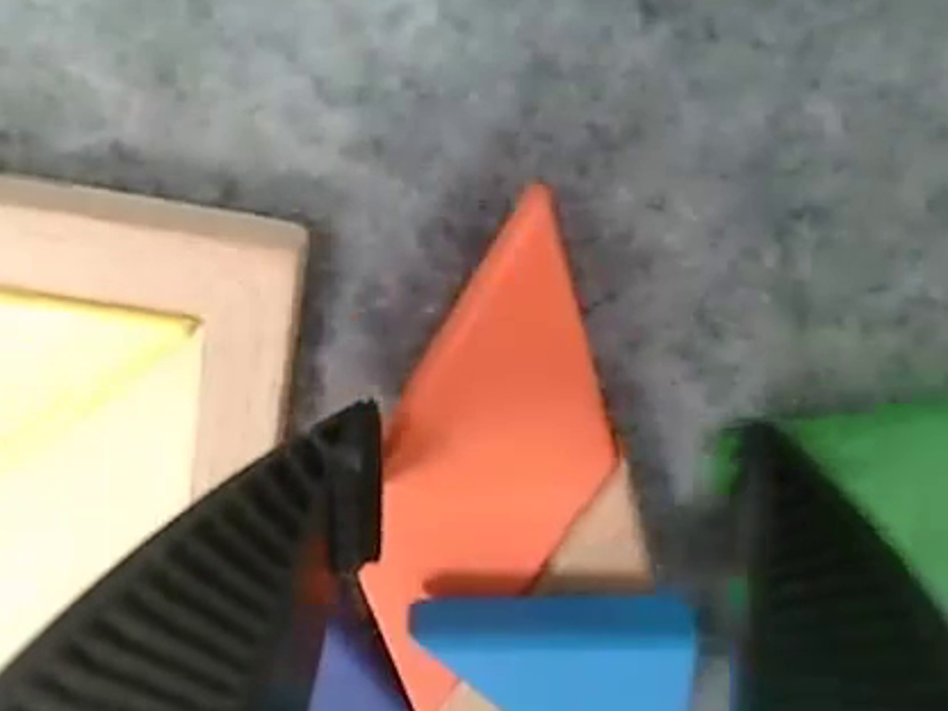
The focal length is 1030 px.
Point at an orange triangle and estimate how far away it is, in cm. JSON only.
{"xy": [507, 413], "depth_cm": 11.9}
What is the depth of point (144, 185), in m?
0.118
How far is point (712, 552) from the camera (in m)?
0.136
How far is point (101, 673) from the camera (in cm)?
8.4
